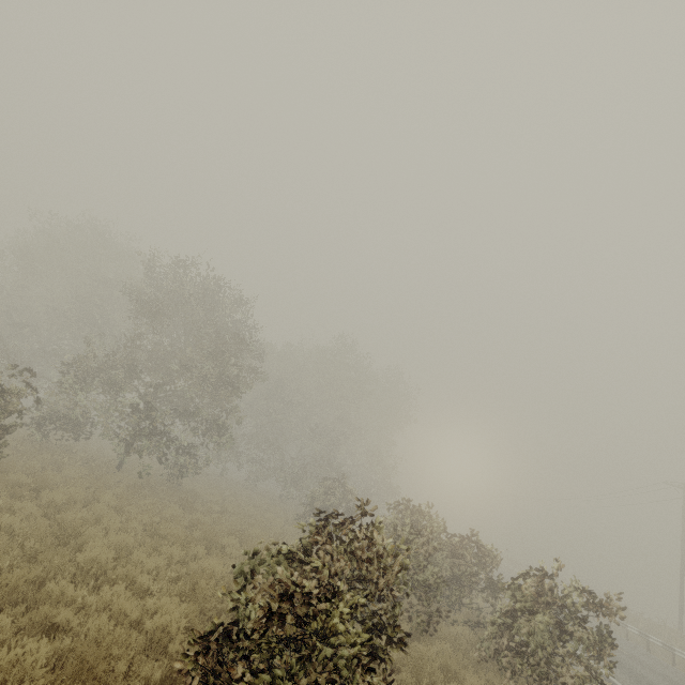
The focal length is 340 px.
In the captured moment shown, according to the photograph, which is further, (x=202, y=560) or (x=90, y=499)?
(x=90, y=499)

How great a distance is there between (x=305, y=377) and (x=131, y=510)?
26228 millimetres

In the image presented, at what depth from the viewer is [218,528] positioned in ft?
42.1

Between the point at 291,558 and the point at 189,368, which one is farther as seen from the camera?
the point at 189,368

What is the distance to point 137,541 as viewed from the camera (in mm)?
9188

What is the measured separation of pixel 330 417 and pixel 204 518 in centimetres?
2385

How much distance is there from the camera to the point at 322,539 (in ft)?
17.3

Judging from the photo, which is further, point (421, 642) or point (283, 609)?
point (421, 642)

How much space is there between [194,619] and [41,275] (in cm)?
2976

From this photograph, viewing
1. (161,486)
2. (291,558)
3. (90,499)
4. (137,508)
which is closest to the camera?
(291,558)

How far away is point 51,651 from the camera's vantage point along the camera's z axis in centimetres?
423

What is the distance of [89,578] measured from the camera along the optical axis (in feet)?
21.3

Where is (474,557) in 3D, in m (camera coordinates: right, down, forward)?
(5.04, 8.19, 13.07)

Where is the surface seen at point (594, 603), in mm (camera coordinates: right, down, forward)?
(5557, 5746, 7551)

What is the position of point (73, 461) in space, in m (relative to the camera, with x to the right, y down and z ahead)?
(-12.15, 5.38, 15.45)

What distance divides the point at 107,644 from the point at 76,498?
24.9ft

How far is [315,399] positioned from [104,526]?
87.5ft

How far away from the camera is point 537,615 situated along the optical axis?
7527 millimetres

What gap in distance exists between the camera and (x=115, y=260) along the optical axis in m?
27.2

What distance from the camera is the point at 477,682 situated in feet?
25.1

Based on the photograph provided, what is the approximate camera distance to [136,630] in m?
4.99

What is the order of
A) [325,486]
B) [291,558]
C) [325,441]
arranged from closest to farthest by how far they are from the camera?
1. [291,558]
2. [325,486]
3. [325,441]

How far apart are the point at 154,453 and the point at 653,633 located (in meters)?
32.6
